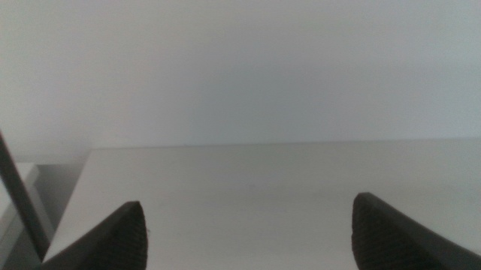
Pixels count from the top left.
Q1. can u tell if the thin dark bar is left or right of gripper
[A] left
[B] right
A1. [A] left

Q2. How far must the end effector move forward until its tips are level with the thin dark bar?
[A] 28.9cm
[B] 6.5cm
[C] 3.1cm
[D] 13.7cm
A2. [A] 28.9cm

